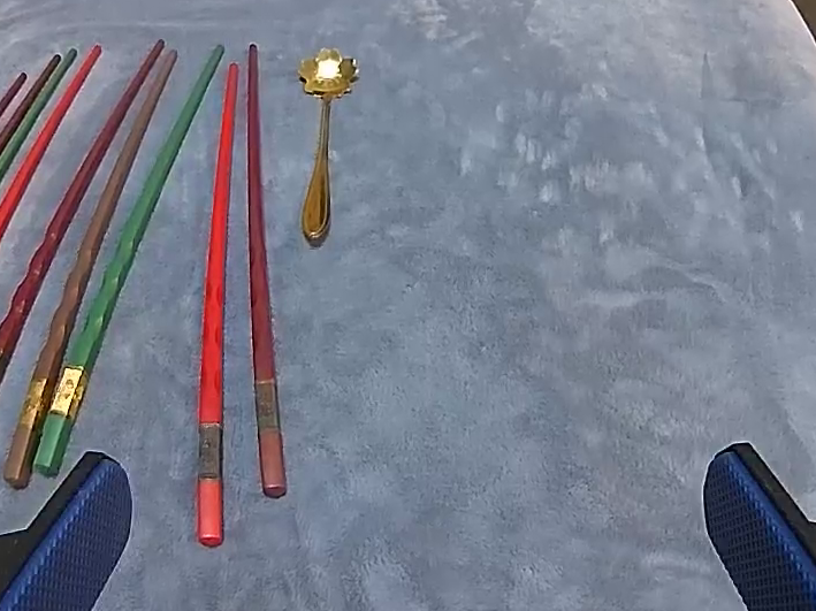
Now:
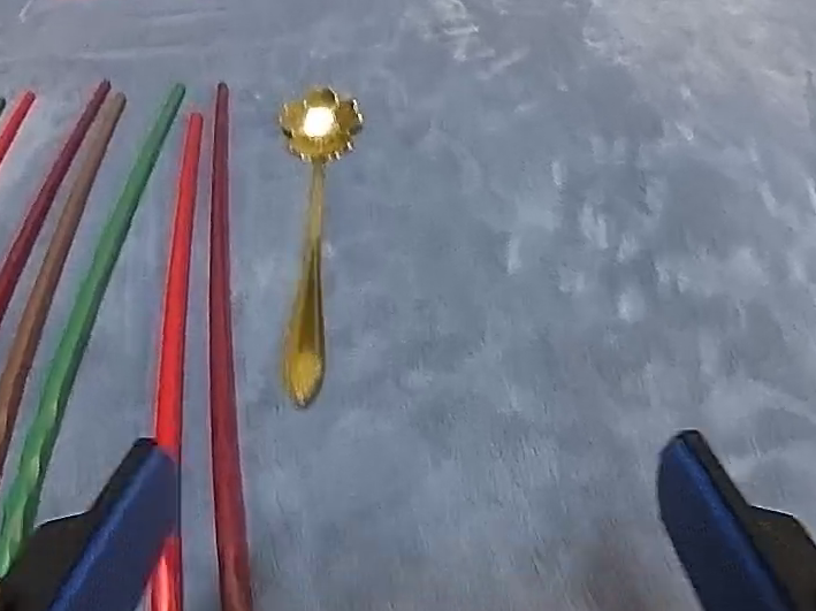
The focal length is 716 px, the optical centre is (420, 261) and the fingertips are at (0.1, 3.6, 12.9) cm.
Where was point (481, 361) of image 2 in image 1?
[442, 225]
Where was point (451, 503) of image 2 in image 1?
[419, 308]
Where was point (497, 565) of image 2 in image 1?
[452, 348]
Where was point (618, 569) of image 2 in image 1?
[539, 356]
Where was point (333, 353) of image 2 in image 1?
[336, 215]
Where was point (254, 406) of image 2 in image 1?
[280, 249]
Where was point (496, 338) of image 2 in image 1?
[453, 211]
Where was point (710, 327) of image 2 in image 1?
[608, 212]
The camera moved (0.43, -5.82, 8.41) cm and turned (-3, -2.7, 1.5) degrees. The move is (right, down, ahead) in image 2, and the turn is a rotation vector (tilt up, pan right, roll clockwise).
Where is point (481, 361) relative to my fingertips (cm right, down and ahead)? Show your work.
Match in image 1: (442, 225)
Lens distortion: small
With the camera's turn undone = (442, 225) rotated by (3, 2.7, -1.5) degrees = (475, 186)
Parallax in y = 186 − 361 = -175 px
Pixels from centre = 186 − 261 = -75 px
Depth = (focal length × move down − pixels from centre × move ahead) ÷ parallax = (716 × (-5.82) − (-75) × 8.41) ÷ (-175) = (-4167.12 − (-630.75)) ÷ (-175) = -3536.37 ÷ (-175) = 20.2 cm
Right of the camera = (x − centre x) × depth ÷ focal length = (481 − 420) × 20.2 ÷ 716 = 1.7 cm
Down from the camera = (y − centre y) × depth ÷ focal length = (361 − 261) × 20.2 ÷ 716 = 2.8 cm
Offset = (right, down, depth) − fingertips = (1.7, 2.8, 20.2) − (0.1, 3.6, 12.9) = (1.6, -0.8, 7.3) cm
Would closing now pinch that exact spot? no
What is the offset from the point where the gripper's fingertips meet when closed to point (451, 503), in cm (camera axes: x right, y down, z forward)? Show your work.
Match in image 1: (419, 308)
Lens distortion: small
With the camera's turn undone = (419, 308) rotated by (3, 2.7, -1.5) degrees = (453, 270)
Parallax in y = 270 − 503 = -233 px
Pixels from centre = 270 − 261 = 9 px
Depth = (focal length × move down − pixels from centre × move ahead) ÷ parallax = (716 × (-5.82) − 9 × 8.41) ÷ (-233) = (-4167.12 − 75.69) ÷ (-233) = -4242.81 ÷ (-233) = 18.2 cm
Right of the camera ≈ 0.8 cm
Down from the camera ≈ 6.4 cm
Offset = (right, down, depth) − fingertips = (0.8, 6.4, 18.2) − (0.1, 3.6, 12.9) = (0.7, 2.8, 5.3) cm
Would closing now pinch that exact spot? no
